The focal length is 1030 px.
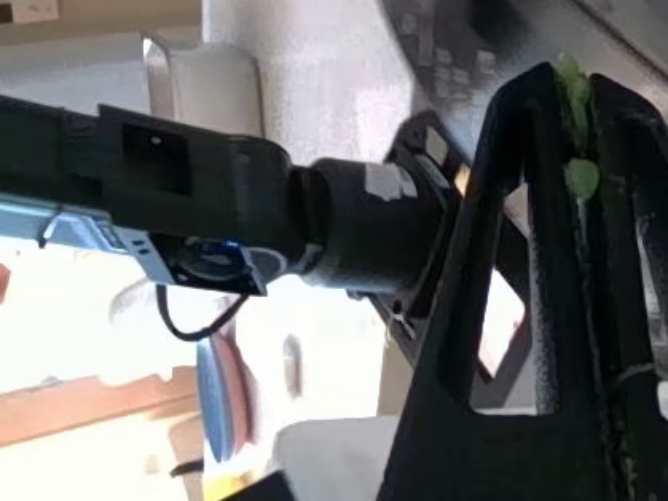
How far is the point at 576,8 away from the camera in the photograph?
0.192 m

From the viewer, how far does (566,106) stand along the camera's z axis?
12.0cm

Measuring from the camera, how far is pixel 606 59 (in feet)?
0.614

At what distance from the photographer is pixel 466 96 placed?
0.255m

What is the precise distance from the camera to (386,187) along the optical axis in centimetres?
63.3

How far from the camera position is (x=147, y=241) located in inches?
22.29
